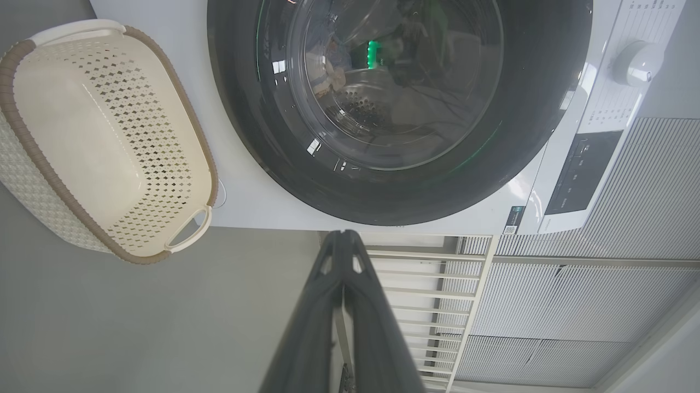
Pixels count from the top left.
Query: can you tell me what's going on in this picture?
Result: a robot gripper is pointed at a front-loading washing machine, with a laundry basket beside it and a railing in the background.
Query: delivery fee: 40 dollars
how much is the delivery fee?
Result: 40 dollars
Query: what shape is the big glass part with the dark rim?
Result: round, like a circle
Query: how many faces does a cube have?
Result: a cube has six faces.
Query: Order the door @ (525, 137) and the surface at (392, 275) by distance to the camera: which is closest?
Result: the door @ (525, 137)
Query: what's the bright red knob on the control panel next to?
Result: the knob is white, not red
